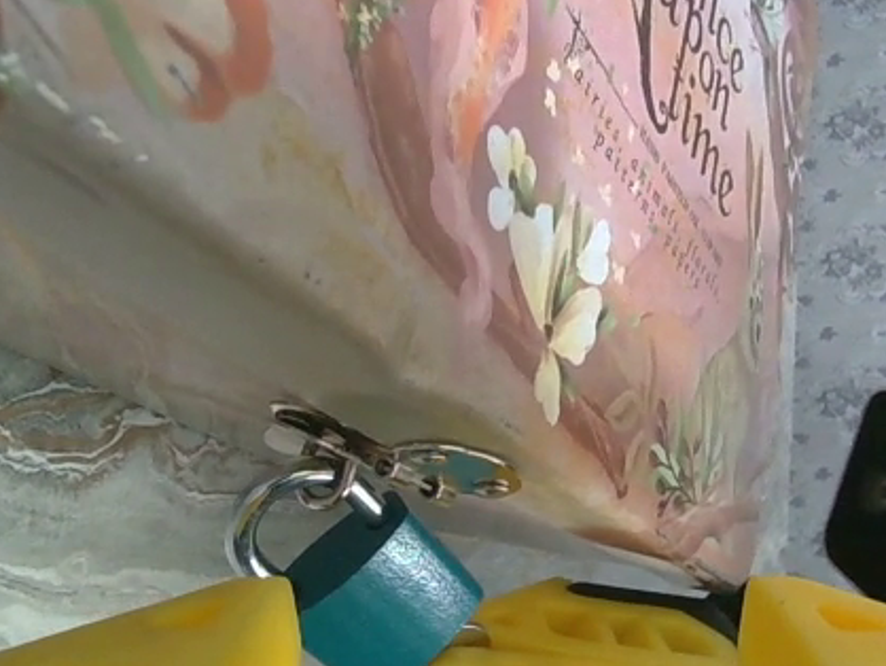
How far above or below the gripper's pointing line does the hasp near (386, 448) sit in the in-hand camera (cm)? Nudge it 0.5 cm up.
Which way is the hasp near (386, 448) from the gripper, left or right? Left for the hasp near (386, 448).
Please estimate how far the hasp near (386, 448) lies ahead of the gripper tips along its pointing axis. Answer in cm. Roughly 2.7 cm ahead of the tips.
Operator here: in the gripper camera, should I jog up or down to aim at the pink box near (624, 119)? The answer is up.
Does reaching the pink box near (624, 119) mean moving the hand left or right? Right!
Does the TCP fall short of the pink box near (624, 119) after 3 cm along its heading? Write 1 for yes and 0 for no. 1
